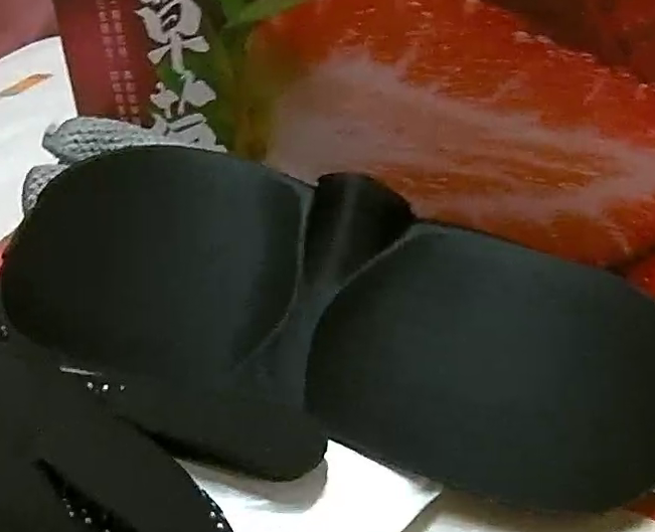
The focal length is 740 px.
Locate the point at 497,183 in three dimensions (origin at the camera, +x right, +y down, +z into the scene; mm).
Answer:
(53, -26, 231)

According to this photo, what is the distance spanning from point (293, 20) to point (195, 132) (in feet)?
0.21

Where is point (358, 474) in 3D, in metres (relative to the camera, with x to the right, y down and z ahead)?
(0.009, 0.053, 0.189)

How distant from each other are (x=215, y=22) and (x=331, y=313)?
0.11 m

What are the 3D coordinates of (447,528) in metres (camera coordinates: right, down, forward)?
(0.032, 0.066, 0.184)

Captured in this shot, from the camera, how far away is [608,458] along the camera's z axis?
177 millimetres

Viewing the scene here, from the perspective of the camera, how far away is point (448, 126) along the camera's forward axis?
0.751ft

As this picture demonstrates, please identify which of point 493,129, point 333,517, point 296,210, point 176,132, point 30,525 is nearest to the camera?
point 30,525

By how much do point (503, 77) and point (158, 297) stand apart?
0.12m

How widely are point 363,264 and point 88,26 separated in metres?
0.14

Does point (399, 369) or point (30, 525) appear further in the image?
point (399, 369)

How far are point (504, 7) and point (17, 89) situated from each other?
1.344 ft

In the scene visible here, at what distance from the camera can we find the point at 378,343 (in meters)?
0.21

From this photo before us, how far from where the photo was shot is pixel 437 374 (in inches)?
7.82

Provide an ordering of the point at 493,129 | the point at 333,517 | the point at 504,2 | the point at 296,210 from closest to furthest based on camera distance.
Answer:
1. the point at 333,517
2. the point at 504,2
3. the point at 493,129
4. the point at 296,210

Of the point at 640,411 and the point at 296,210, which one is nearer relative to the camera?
the point at 640,411

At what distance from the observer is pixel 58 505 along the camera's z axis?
132mm

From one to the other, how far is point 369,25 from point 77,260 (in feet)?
0.38

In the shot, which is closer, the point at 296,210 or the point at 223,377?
the point at 223,377

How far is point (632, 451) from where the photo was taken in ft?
0.58

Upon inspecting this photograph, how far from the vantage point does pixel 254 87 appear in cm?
25.4

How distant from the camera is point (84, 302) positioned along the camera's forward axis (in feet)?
0.72

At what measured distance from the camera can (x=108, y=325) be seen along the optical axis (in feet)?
0.70
